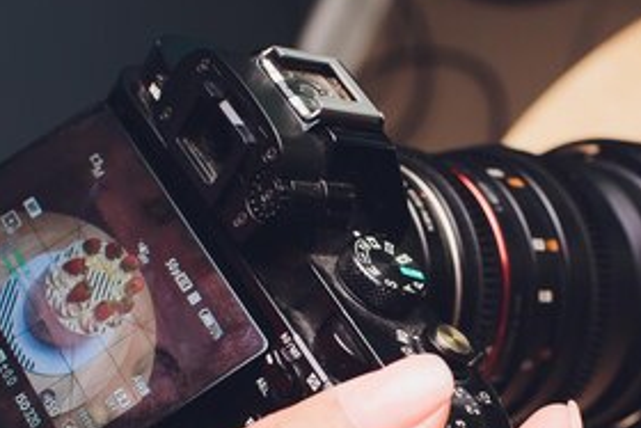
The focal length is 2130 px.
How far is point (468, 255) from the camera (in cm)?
51.1
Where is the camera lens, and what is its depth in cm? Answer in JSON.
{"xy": [598, 273], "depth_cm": 53.5}
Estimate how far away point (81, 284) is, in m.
0.47
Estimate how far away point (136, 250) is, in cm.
46.7
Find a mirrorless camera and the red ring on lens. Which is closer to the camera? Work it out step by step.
Mirrorless camera: at (307, 294), depth ≈ 46.4 cm
Red ring on lens: at (502, 273), depth ≈ 51.4 cm
Comparison: 46.4 < 51.4
Closer: mirrorless camera
